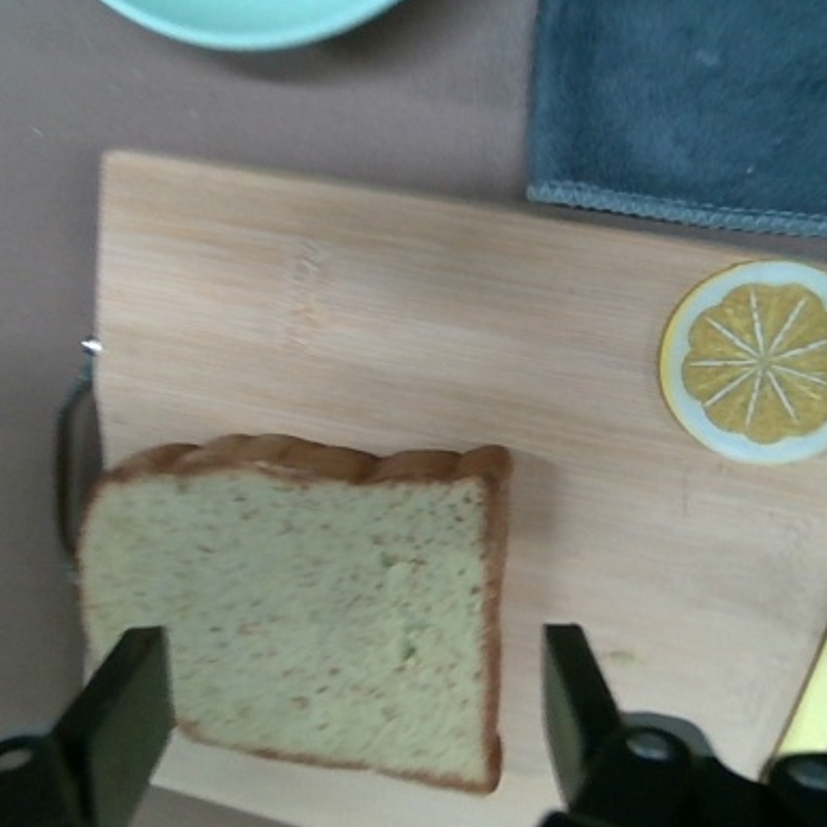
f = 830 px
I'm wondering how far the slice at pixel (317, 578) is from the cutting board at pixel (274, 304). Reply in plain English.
Looks like 8.7 cm.

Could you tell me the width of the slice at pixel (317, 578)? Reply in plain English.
Roughly 14.0 cm.

